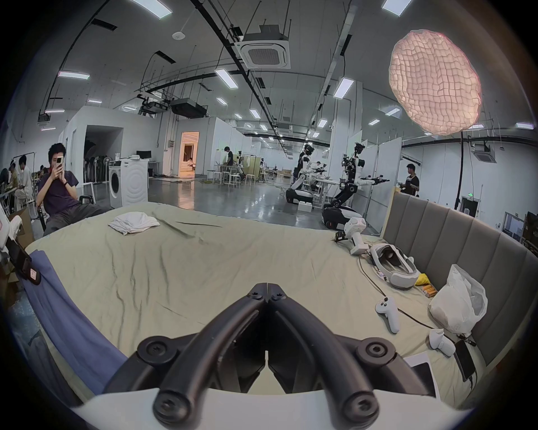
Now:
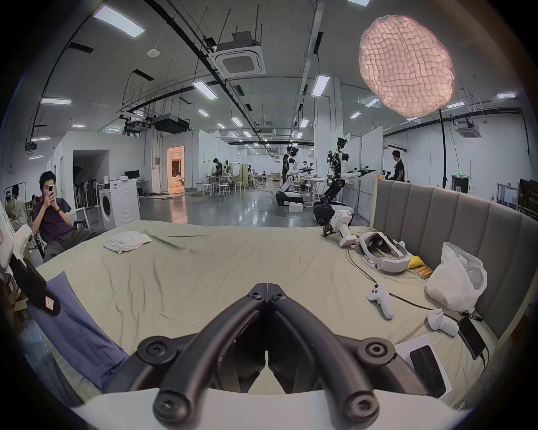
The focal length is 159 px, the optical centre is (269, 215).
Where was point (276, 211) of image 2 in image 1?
[284, 208]
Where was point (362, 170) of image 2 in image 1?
[376, 179]
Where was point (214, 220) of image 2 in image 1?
[222, 209]
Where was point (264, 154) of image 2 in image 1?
[277, 149]
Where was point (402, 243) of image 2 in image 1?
[411, 258]
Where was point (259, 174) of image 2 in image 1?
[271, 168]
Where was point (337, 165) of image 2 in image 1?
[352, 170]
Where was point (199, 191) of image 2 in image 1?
[210, 179]
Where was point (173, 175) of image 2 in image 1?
[185, 159]
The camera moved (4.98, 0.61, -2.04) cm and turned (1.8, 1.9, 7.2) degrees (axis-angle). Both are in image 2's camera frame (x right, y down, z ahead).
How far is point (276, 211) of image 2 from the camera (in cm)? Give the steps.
Same point in image 1: (284, 208)
Lens distortion: small
Without the rotation = (284, 208) rotated by (-1.8, -1.9, -7.2) degrees = (278, 212)
Disparity in x = 278 − 276 = 2 px, too small to triangulate
Depth ≈ 347.0 cm
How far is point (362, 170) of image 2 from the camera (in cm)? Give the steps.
Same point in image 1: (376, 179)
Lens distortion: too large to triangulate
Depth ≈ 219.7 cm
